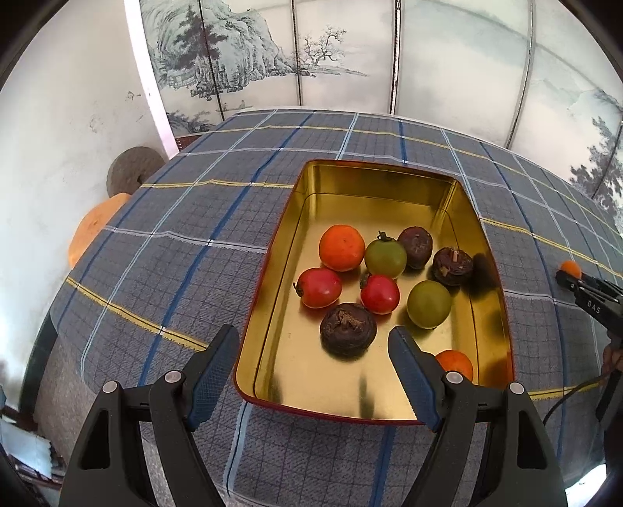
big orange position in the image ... (341, 248)
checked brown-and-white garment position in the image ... Not in this picture
